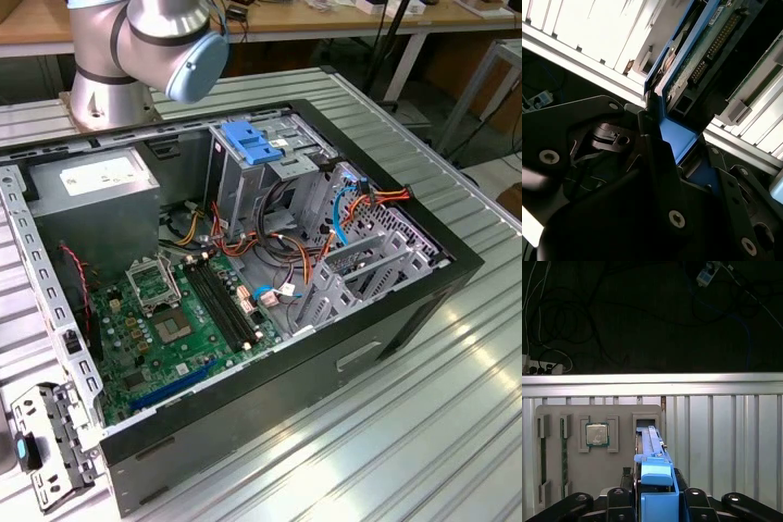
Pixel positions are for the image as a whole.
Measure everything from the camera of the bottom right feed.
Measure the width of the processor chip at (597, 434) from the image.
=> approx. 0.037m
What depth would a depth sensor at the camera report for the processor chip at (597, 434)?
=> approx. 0.342m
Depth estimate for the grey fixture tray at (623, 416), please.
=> approx. 0.355m
